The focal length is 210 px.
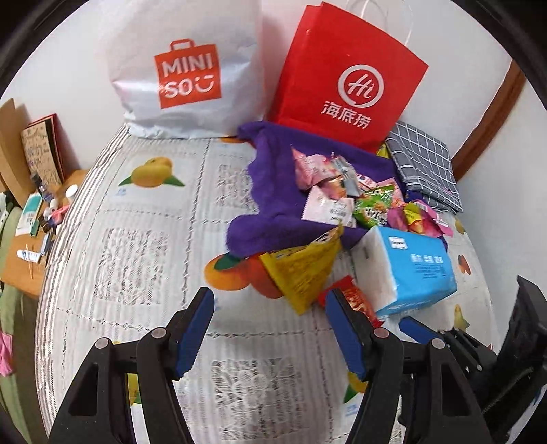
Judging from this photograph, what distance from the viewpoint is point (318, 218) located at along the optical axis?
24.2 cm

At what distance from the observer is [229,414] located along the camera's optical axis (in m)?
0.124

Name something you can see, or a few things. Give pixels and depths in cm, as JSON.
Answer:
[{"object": "folded grey checked cloth", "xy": [424, 167], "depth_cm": 39.0}, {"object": "red paper bag", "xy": [349, 79], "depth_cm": 24.8}, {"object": "white Miniso bag", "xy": [188, 68], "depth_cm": 19.7}, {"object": "purple cloth", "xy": [267, 178], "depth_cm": 23.6}, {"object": "yellow packet", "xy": [301, 270], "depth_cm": 18.9}]

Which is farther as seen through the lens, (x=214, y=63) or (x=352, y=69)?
(x=352, y=69)

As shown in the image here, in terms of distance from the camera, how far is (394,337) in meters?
0.068

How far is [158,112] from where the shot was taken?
0.769 feet

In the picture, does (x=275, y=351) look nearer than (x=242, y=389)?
No

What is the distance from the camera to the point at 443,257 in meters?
0.217

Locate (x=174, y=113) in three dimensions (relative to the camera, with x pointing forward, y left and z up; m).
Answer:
(0.243, 0.138, 0.179)

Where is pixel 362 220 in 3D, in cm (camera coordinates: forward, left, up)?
(25.0, -11.8, 2.1)

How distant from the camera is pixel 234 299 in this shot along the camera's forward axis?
0.602ft

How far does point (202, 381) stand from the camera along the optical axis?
13.5 centimetres

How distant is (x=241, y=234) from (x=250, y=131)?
7.38 inches

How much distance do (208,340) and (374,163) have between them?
0.417 metres

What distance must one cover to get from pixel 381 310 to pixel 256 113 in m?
0.333

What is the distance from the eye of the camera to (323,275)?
0.189m

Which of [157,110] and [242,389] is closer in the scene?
[242,389]
